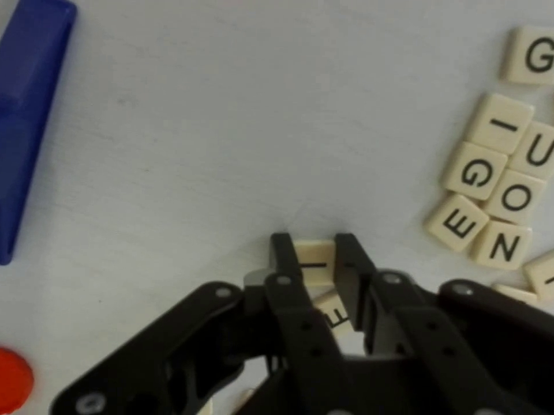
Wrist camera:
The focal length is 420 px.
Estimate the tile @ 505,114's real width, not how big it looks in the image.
1.9 centimeters
